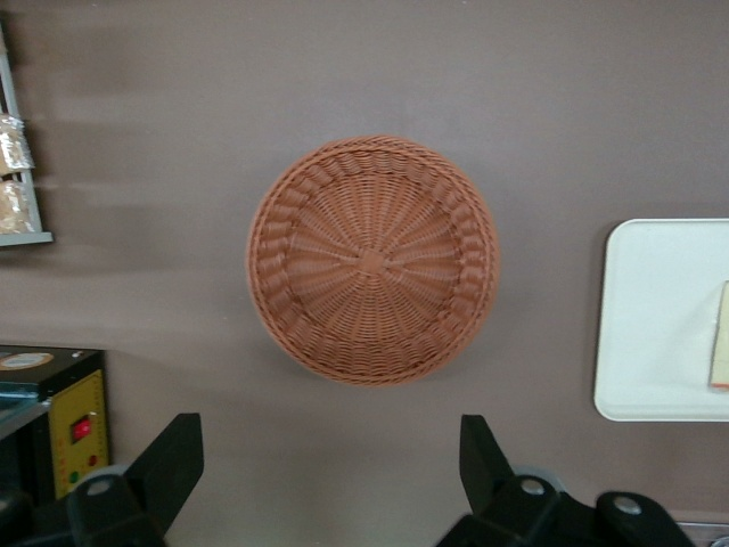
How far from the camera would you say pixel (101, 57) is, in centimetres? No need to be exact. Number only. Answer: 54
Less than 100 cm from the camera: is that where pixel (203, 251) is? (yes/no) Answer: yes
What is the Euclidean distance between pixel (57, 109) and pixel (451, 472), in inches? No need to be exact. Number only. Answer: 28
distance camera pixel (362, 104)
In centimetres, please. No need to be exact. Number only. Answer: 54
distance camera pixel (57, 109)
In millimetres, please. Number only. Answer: 554
